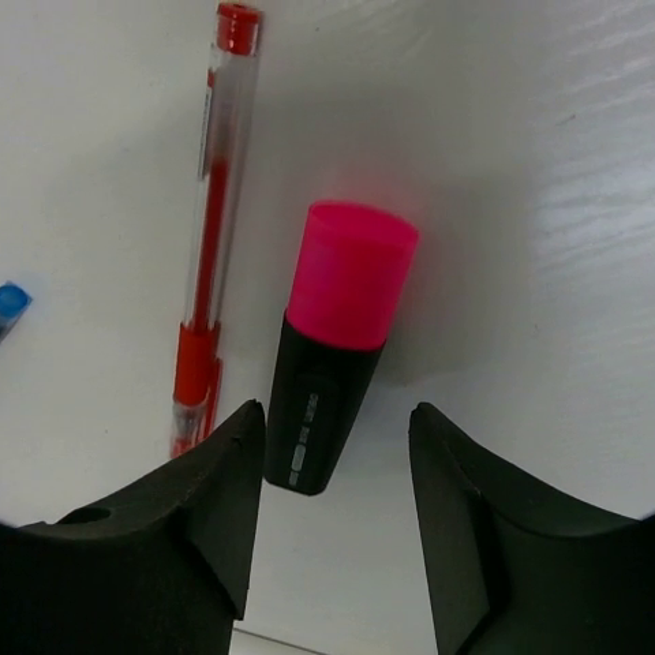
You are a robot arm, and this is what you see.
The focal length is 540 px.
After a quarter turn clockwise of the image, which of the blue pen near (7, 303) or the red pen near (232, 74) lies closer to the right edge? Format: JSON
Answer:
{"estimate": "the red pen"}
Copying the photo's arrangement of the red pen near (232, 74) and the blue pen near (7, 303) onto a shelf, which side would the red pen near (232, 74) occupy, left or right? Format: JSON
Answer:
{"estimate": "right"}
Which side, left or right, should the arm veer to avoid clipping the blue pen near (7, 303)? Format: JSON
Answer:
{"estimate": "right"}
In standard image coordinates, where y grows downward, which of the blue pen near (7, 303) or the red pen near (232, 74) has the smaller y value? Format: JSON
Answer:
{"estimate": "the red pen"}
